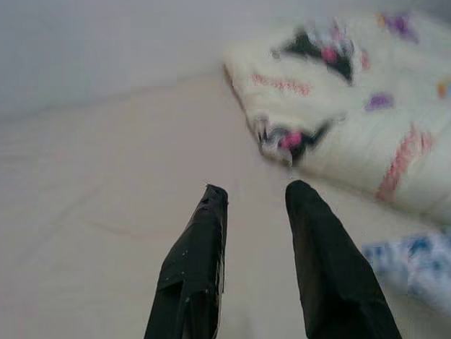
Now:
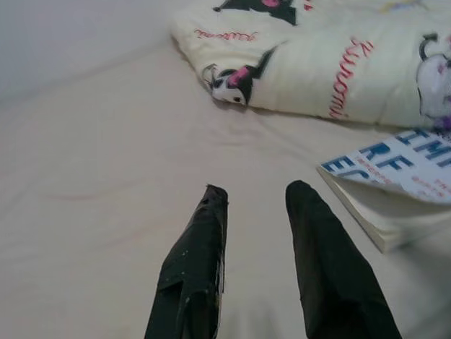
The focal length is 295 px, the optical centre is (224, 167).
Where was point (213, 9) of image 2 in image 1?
[272, 53]
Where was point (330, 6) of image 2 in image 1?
[388, 68]
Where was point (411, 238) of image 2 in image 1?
out of view
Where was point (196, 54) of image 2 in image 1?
[249, 100]
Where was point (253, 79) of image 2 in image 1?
[306, 146]
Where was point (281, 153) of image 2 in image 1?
hidden
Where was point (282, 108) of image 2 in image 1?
[329, 178]
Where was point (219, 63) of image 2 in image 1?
[272, 116]
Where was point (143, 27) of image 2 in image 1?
[199, 57]
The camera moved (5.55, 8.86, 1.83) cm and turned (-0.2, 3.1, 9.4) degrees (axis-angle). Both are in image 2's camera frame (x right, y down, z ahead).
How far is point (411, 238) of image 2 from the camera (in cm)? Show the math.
Same point in image 1: out of view, so can't triangulate
Depth by eye ~ 32.6 cm
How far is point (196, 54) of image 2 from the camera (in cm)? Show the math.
Same point in image 1: (249, 100)
Lens distortion: small
Without the rotation = (249, 100) rotated by (0.2, -3.1, -9.4) degrees = (222, 97)
Shift in y = 97 - 54 = 43 px
Pixels from centre = 97 - 167 = -70 px
Depth = (focal length * move down - pixels from centre * move ahead) / shift = (295 * 8.86 - (-70) * 1.83) / 43 = (2613.7 - (-128.1)) / 43 = 2741.8 / 43 = 63.8 cm
